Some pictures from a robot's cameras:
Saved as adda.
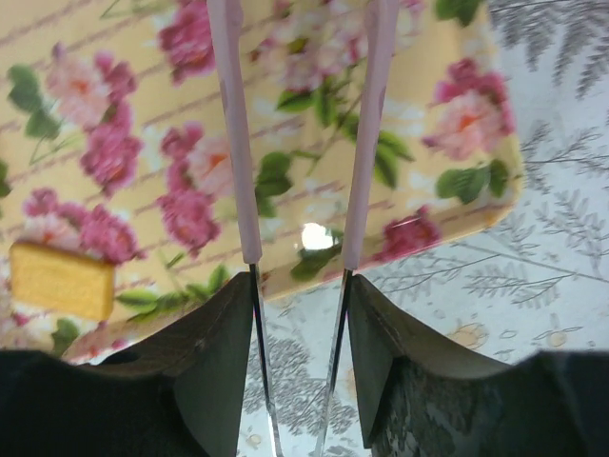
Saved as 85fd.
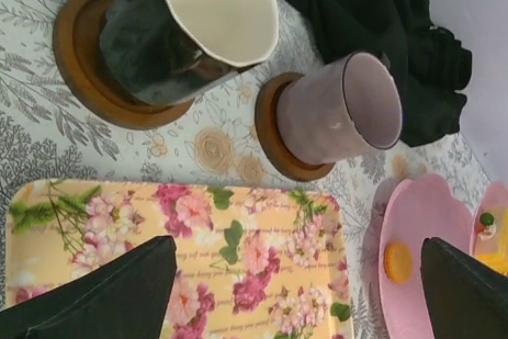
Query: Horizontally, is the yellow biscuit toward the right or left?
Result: Right
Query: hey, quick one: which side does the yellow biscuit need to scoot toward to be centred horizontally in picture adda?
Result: Right
